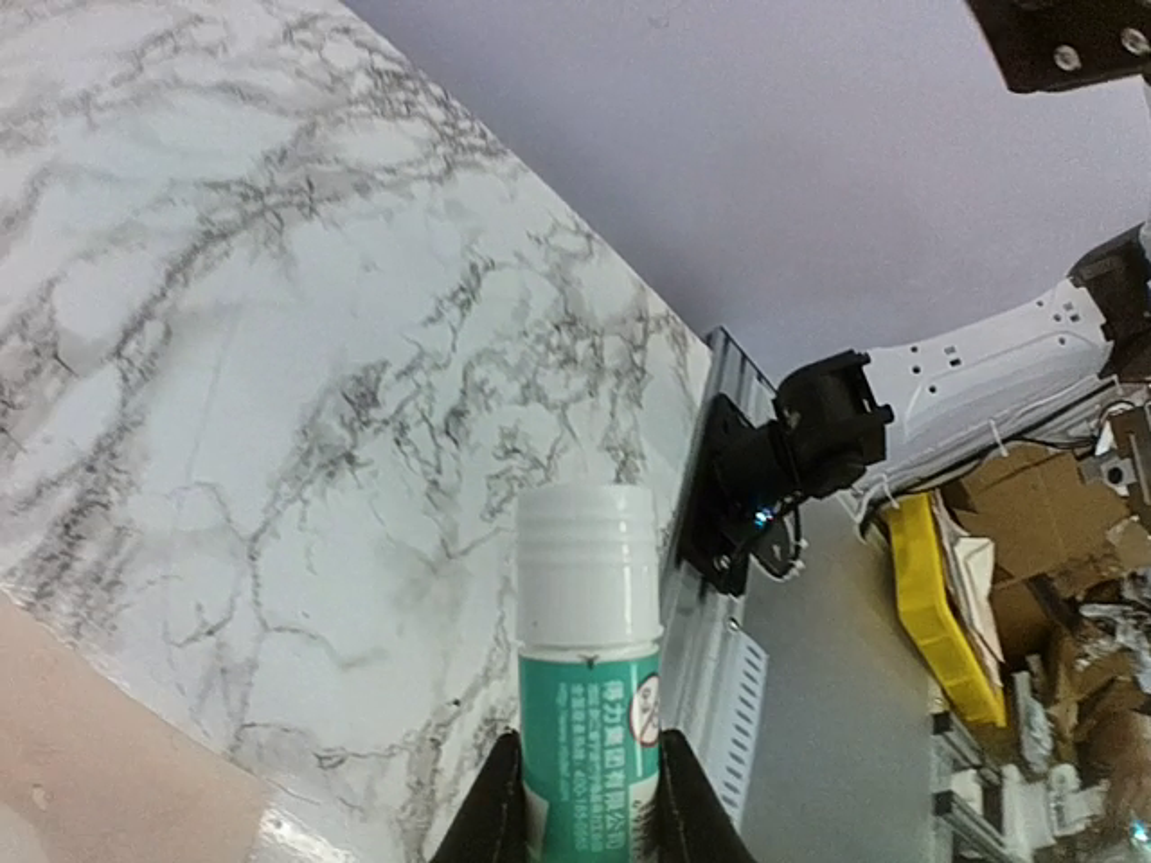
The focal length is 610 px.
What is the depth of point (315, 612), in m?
0.230
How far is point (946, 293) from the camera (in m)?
0.546
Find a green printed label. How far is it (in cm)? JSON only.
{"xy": [588, 714], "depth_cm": 7.0}
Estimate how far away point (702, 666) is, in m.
0.381
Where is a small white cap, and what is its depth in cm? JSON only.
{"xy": [585, 556], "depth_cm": 7.5}
